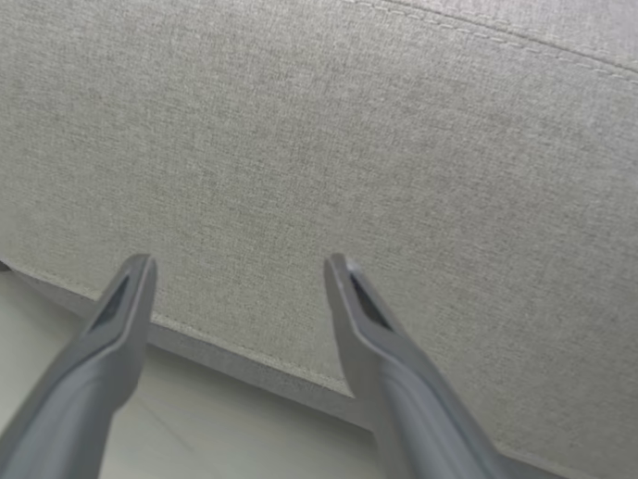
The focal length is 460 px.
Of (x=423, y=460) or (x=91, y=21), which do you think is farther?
(x=91, y=21)

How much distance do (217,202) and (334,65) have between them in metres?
0.086

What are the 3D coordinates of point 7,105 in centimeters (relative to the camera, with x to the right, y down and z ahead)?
(-16.7, -7.3, 22.1)

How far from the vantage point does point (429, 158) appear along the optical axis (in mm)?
196

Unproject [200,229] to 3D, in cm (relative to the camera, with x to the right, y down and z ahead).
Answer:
(-6.4, -0.6, 23.6)

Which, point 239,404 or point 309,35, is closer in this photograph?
point 309,35

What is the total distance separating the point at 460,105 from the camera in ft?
0.618

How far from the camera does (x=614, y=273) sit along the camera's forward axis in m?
0.204

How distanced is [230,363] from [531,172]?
22.5cm

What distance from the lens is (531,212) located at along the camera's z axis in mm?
198

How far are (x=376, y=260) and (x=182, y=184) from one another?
103 millimetres

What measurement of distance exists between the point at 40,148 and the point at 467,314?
240mm

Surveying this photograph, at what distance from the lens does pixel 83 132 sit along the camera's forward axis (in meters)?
0.218

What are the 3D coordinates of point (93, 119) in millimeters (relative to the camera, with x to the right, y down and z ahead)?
(-113, -60, 213)

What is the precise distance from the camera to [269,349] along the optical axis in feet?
0.927

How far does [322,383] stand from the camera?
29.0 cm

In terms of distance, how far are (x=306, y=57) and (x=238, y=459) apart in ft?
1.023

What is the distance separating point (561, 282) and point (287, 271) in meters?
0.124

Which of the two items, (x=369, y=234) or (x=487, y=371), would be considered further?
(x=487, y=371)

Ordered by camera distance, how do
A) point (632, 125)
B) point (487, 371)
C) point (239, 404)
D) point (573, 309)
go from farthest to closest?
point (239, 404), point (487, 371), point (573, 309), point (632, 125)

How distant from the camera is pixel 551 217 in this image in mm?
198

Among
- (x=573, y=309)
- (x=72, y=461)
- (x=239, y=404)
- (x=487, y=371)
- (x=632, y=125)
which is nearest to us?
(x=72, y=461)

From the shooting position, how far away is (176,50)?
19.4cm
